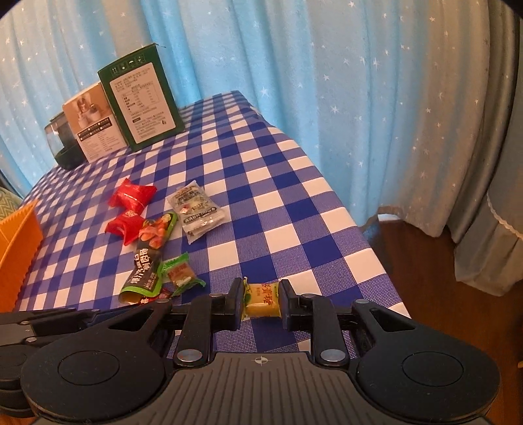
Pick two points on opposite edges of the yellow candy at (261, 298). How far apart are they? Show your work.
True size ≈ 1.9 cm
Edges: (261, 283), (261, 317)
Size in pixels = 317 - 283 = 34 px
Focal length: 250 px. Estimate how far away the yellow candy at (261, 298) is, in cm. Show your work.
Distance = focal length * true size / size in pixels = 250 * 1.9 / 34 = 14.0 cm
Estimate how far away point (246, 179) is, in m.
0.298
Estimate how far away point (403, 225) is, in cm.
111.2
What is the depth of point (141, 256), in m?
0.207
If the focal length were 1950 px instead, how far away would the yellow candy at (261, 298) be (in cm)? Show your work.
Distance = focal length * true size / size in pixels = 1950 * 1.9 / 34 = 109.0 cm
